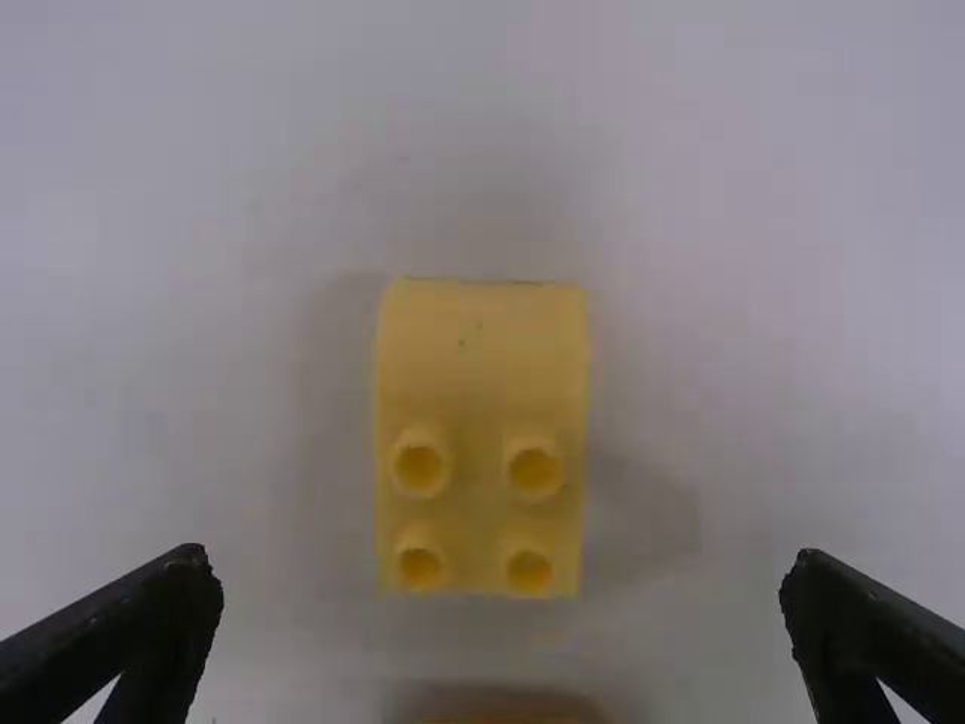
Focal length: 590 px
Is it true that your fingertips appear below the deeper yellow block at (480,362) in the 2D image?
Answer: Yes.
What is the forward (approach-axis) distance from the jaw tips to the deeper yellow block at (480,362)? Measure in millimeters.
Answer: 5mm from the fingertips.
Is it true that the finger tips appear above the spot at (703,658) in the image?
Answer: Yes.
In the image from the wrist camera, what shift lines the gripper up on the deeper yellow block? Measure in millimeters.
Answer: Go 3mm left and 37mm up.
